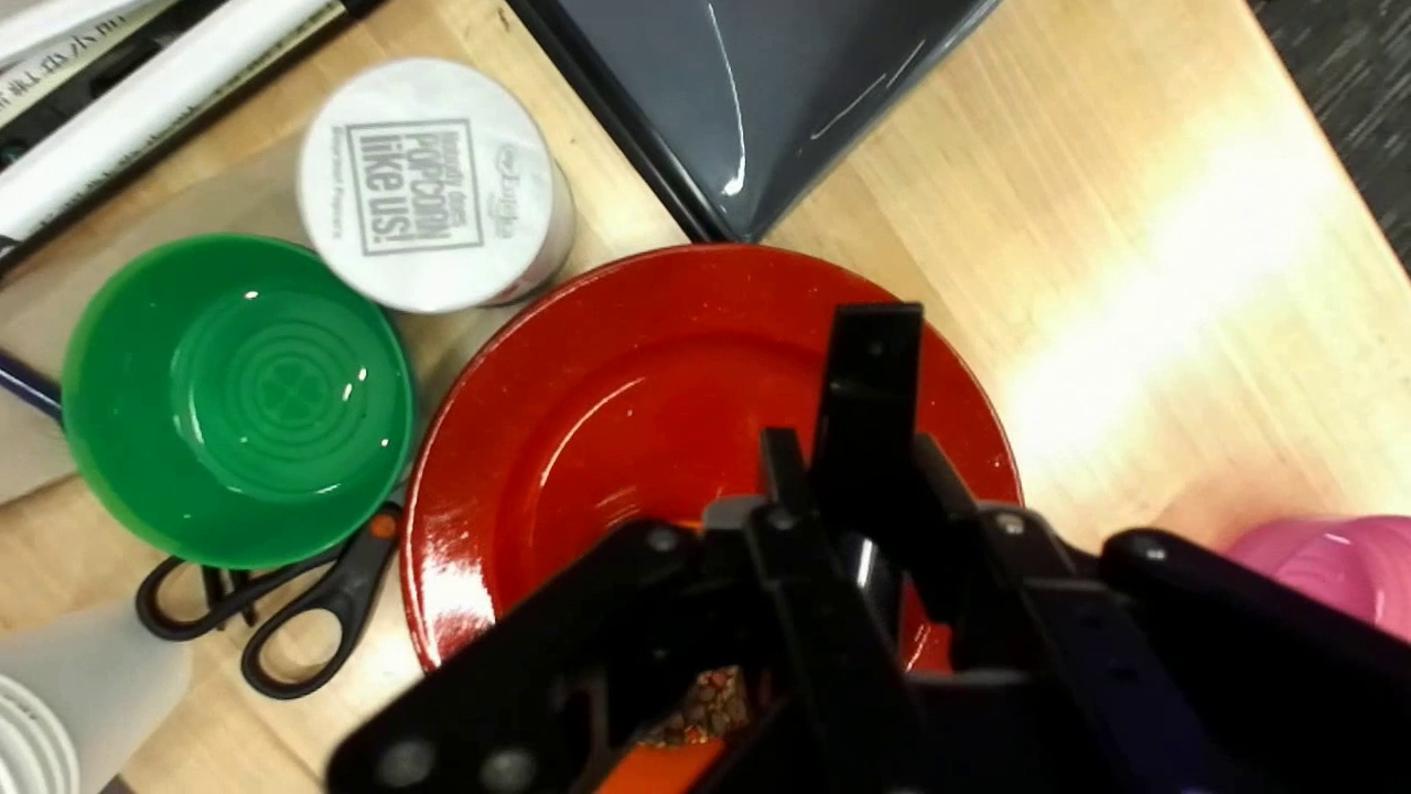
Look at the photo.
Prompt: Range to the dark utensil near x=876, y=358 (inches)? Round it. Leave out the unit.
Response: 6

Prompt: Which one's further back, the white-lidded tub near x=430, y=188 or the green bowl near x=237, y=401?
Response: green bowl

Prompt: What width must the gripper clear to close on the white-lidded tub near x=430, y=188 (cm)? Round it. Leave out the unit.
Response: 8

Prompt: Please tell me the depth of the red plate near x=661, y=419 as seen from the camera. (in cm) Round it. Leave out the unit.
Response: 35

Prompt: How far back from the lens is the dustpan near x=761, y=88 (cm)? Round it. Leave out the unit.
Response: 33

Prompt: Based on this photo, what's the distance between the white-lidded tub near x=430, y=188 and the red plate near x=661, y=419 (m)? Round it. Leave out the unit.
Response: 0.14

